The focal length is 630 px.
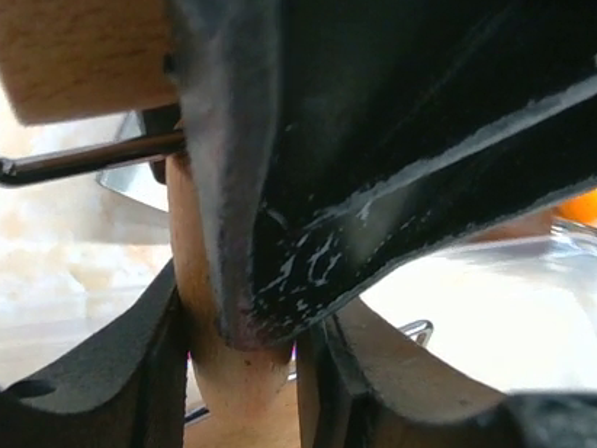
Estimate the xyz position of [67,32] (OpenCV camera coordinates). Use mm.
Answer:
(-23, -19, 59)

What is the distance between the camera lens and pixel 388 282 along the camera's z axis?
0.913 feet

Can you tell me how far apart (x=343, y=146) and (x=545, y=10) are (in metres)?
0.02

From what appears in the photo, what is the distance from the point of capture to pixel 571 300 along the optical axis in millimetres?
291

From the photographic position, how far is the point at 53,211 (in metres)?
0.26

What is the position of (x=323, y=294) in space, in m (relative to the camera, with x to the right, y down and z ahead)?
(0.003, 0.009, 0.087)

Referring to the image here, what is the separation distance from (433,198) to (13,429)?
0.06 m

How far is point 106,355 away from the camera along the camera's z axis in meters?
0.09

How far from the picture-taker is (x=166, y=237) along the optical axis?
26.9 centimetres

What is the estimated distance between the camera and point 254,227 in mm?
69

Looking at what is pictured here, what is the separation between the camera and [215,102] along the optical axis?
5.5cm

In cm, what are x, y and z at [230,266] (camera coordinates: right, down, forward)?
(-0.8, 0.5, 7.5)

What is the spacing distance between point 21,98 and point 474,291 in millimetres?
249

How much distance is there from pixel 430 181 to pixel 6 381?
0.21 meters

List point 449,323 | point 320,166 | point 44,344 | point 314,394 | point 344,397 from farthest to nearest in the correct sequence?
point 449,323, point 44,344, point 314,394, point 344,397, point 320,166

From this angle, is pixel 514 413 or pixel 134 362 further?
pixel 134 362

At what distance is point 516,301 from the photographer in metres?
0.29

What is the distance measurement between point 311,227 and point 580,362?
24.4 centimetres

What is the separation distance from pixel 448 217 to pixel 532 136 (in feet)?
0.05

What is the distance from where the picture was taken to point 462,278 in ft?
0.94

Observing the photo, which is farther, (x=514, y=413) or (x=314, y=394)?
(x=314, y=394)

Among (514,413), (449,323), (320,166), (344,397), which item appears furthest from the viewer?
(449,323)

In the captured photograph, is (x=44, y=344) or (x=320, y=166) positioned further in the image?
(x=44, y=344)
